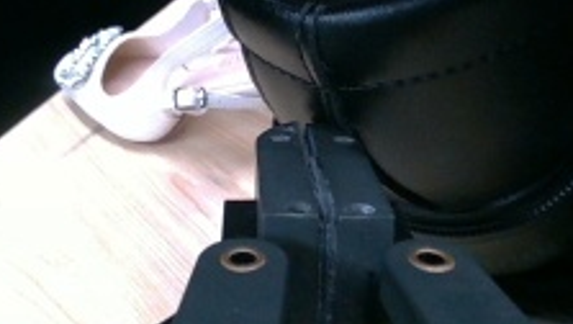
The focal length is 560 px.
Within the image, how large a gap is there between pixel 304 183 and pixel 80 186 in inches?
12.88

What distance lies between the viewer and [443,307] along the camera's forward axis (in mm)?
65

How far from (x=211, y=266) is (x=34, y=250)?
32.6cm

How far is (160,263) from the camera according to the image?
1.059ft

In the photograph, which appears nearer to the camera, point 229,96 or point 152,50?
point 229,96

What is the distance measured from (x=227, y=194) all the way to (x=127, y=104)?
99 millimetres

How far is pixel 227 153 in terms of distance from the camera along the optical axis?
0.363m

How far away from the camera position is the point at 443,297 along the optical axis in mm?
66

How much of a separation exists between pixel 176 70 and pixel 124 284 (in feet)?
0.473

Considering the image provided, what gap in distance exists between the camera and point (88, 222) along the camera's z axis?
0.358 m

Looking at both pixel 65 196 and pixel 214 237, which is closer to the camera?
pixel 214 237

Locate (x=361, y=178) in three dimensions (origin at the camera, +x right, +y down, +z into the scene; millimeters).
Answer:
(11, 3, 87)

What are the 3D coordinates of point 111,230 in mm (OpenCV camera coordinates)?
(-110, 43, 348)

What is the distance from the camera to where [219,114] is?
1.273ft

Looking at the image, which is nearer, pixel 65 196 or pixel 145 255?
pixel 145 255

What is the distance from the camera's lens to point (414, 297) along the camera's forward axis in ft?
0.219

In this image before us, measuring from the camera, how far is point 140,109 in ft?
1.219
